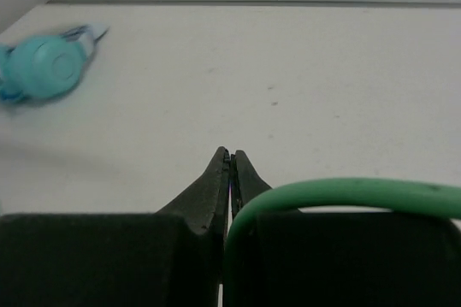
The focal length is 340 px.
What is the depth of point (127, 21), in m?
0.577
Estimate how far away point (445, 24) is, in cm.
42.2
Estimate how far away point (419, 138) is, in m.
0.314
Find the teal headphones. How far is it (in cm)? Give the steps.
Pixel: (40, 68)
Edges: (34, 36), (46, 98)
Apparent size = √((46 - 34)² + (98 - 36)²) = 63 px
Real size ≈ 8.2 cm
Depth = focal length · real size / apparent size = 340 · 8.2 / 63 = 44.3 cm
